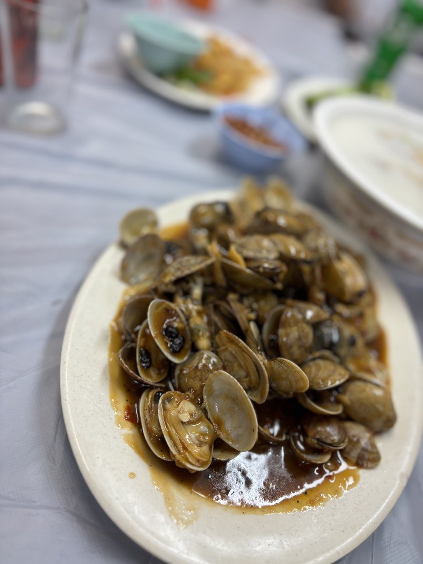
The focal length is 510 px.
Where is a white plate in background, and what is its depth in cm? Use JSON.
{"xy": [195, 96], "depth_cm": 60.8}
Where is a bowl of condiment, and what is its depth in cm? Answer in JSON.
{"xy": [257, 136], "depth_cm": 54.9}
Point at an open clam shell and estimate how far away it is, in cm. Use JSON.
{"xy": [231, 410], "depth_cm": 31.5}
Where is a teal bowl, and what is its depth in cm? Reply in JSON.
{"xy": [163, 42], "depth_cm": 57.9}
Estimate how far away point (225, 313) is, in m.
0.356
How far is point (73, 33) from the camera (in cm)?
47.1
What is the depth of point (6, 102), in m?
0.491
